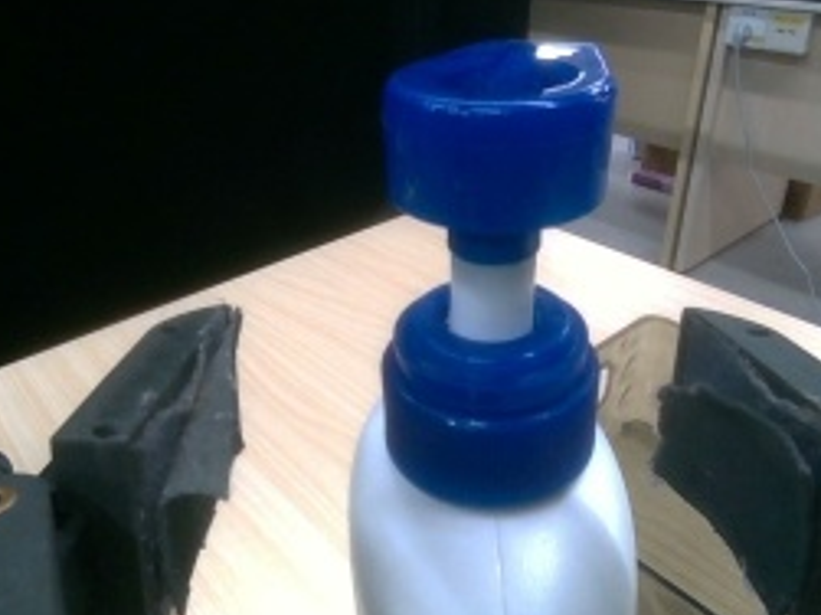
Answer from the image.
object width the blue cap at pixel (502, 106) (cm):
3
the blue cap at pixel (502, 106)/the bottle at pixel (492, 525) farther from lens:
bottle
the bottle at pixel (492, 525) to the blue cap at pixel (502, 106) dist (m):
0.06
